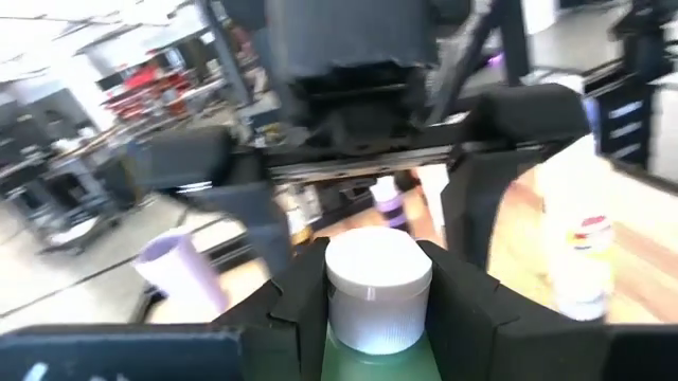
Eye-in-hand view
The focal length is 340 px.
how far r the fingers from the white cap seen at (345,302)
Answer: 0.029m
